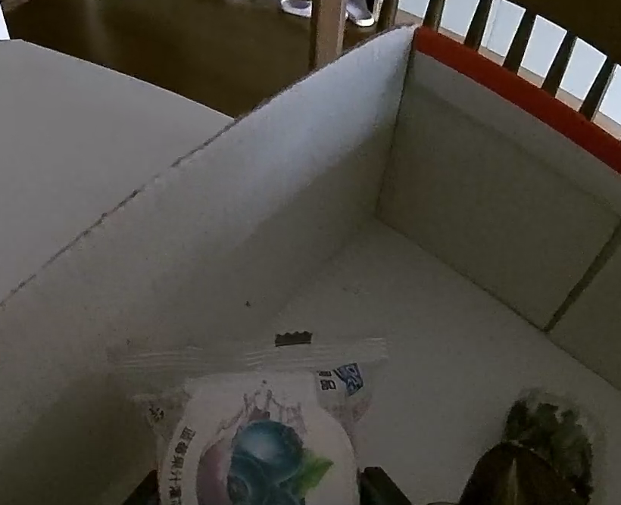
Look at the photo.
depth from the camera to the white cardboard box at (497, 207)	0.221 m
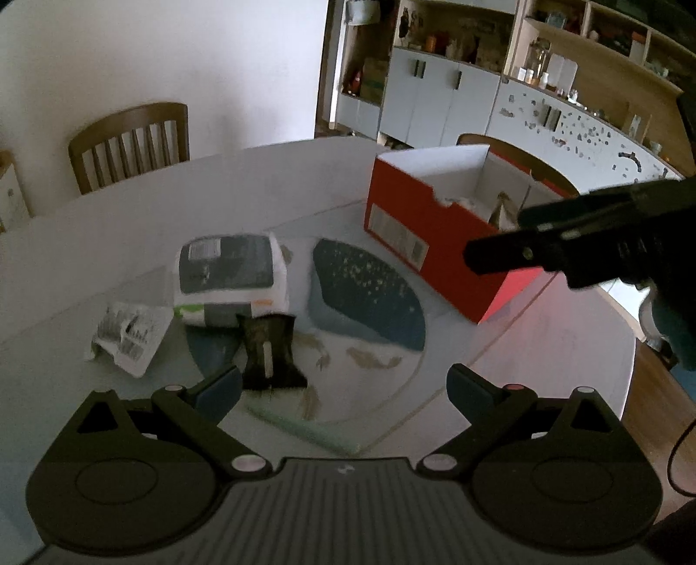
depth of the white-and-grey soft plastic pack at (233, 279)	0.296 m
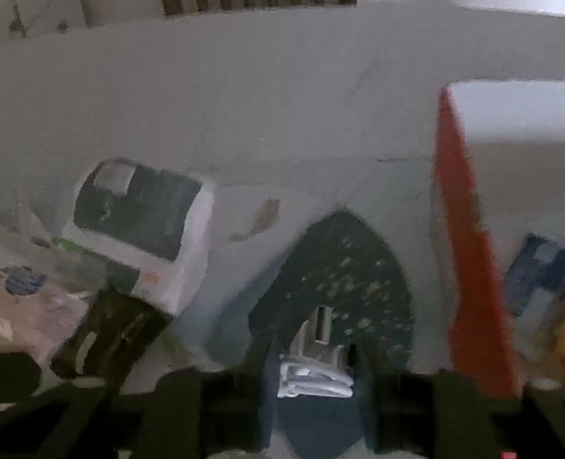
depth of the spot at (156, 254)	0.361 m
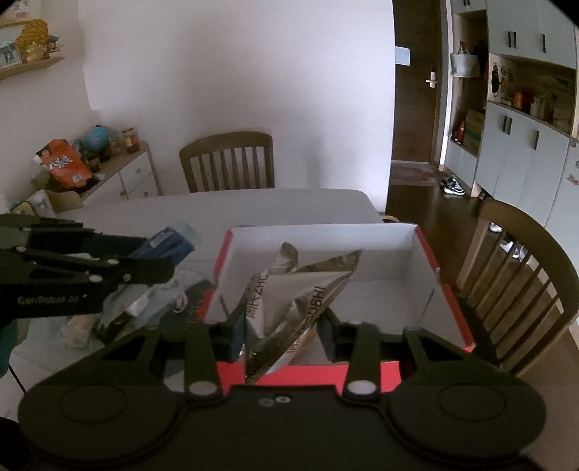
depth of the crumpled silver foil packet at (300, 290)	0.130 m
